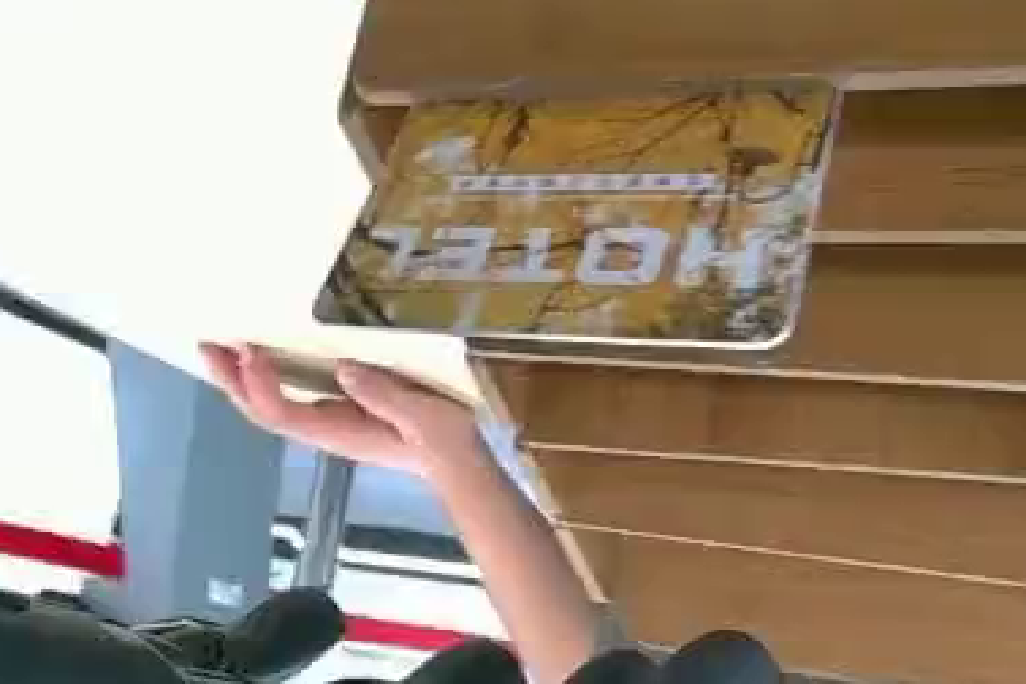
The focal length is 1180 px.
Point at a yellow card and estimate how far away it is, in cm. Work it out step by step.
Position in the image: (576, 218)
Edge pixels: (362, 217), (812, 217)
Apparent size = 812 - 362 = 450 px
True size ≈ 5.3 cm
Distance from the camera = focal length × true size / apparent size = 1180 × 5.3 / 450 = 13.9 cm
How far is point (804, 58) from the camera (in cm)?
13.0
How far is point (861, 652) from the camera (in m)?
0.224
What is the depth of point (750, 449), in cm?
19.4
